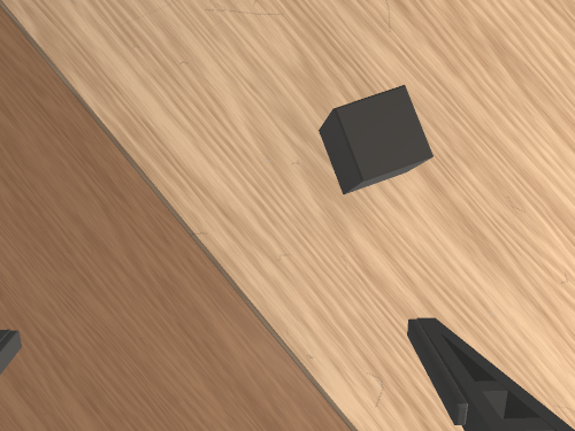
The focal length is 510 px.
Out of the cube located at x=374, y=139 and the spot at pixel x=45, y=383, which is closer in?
The cube located at x=374, y=139
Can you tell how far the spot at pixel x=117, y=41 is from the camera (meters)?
About 0.242 metres
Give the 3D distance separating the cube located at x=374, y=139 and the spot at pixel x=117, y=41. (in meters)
About 0.130 metres
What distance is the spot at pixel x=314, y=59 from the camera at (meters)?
About 0.254 metres
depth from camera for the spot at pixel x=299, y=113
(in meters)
About 0.250 metres
